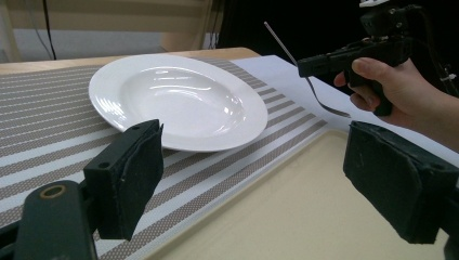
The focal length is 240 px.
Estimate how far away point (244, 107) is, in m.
0.319
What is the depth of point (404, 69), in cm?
30.1
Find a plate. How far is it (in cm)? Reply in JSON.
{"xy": [168, 88], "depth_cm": 33.8}
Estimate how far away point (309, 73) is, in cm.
33.7
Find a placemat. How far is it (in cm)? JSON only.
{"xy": [56, 132], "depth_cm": 23.3}
